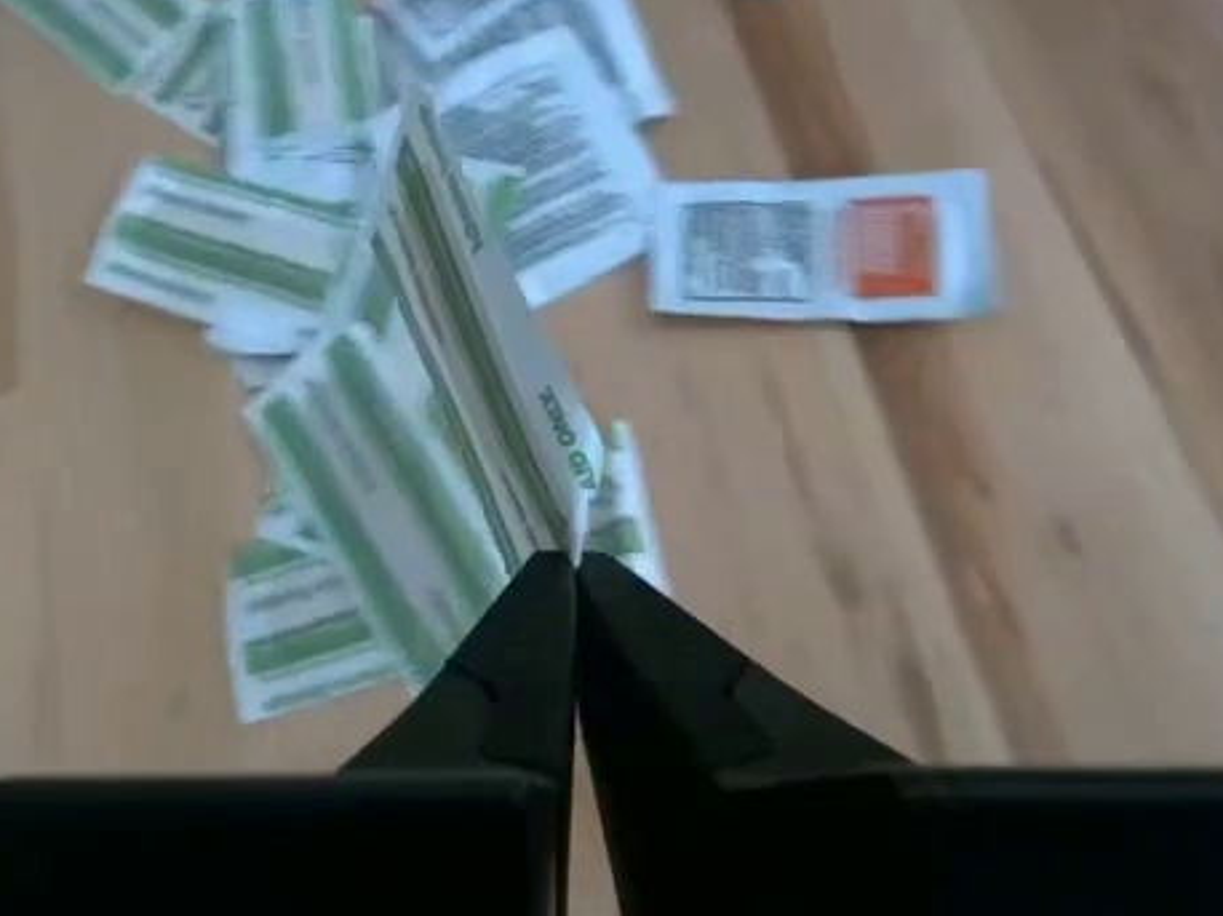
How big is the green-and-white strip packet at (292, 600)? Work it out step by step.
Real span ≈ 3.2 cm
Endpoints: (277, 546), (321, 700)
Span in the image = sqrt((321 - 277)^2 + (700 - 546)^2) = 160 px
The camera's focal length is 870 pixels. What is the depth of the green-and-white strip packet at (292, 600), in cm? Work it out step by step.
Distance = focal length * real span / span in the image = 870 * 3.2 / 160 = 17.4 cm
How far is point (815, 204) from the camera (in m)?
0.172
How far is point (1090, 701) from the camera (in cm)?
13.8
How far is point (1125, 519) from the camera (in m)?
0.144
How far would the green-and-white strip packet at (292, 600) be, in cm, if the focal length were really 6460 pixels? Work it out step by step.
Distance = focal length * real span / span in the image = 6460 * 3.2 / 160 = 129.2 cm
